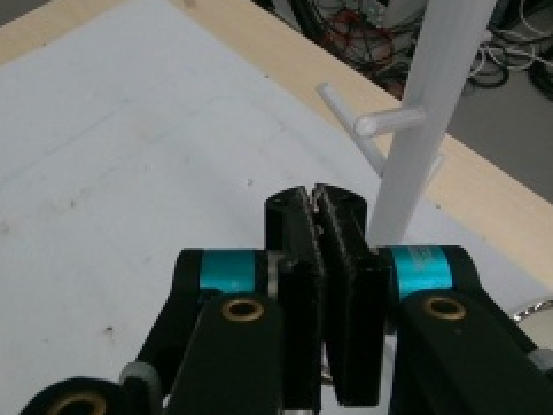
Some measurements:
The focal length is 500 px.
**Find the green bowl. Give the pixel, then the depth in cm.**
Not in this picture

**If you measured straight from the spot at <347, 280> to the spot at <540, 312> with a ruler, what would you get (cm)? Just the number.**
21.6

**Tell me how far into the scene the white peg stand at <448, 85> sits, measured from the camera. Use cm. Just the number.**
17.5

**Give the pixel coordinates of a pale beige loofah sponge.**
Not in this picture

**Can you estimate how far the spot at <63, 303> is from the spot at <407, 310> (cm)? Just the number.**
33.5

